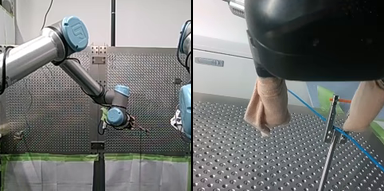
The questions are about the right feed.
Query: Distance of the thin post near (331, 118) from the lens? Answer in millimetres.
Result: 293
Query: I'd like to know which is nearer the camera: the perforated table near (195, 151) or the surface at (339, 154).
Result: perforated table near (195, 151)
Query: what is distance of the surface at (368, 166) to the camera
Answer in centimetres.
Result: 45.8
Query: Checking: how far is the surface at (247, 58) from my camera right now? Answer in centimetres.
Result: 111.8
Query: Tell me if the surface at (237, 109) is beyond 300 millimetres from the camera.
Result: yes
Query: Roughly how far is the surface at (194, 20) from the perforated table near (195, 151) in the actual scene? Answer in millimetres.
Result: 964
